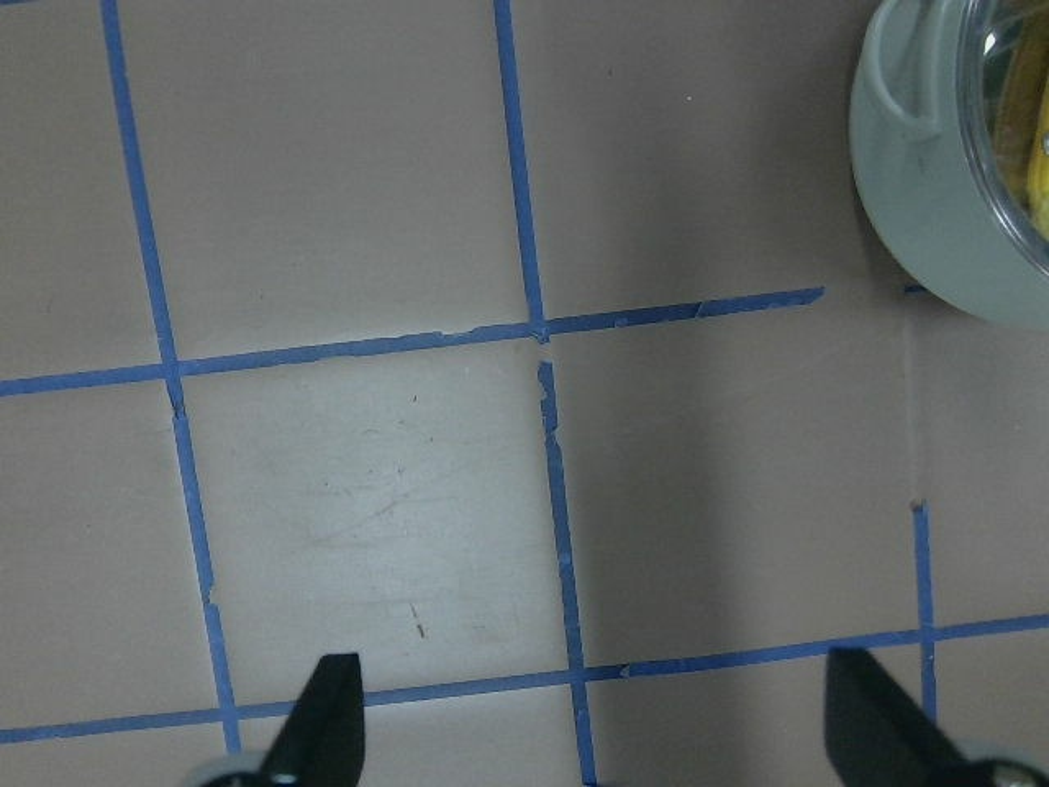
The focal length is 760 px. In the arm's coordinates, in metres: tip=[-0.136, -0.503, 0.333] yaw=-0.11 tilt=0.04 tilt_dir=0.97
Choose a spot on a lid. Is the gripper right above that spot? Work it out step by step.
Lid: at (1003, 56)
Spot straight below the gripper: (543, 443)
Gap right in the image ≈ 0.261 m
Gap up in the image ≈ 0.222 m
Image right, in the arm's axes = (cos(yaw), sin(yaw)) = (cos(-0.11), sin(-0.11)) = (0.994, -0.110)
Image up, in the arm's axes = (-sin(yaw), cos(yaw)) = (0.110, 0.994)
Move = gap right * image right + gap up * image up = 0.261 * (0.994, -0.110) + 0.222 * (0.110, 0.994) = (0.284, 0.192) m
Goal = tip + move = (-0.136, -0.503) + (0.284, 0.192) = (0.148, -0.311) m
Distance to move = sqrt(0.284^2 + 0.192^2) = 0.343 m
Lined up (within 0.02 m)? 0.343 >= 0.02, so no
